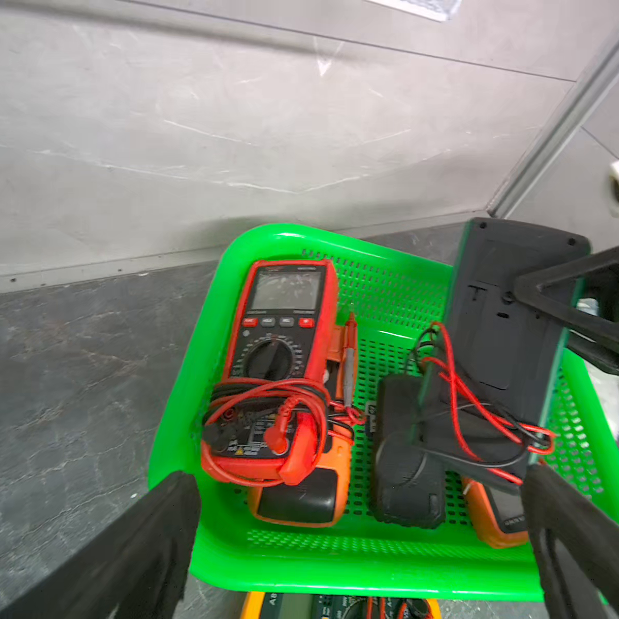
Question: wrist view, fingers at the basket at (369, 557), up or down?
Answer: Down

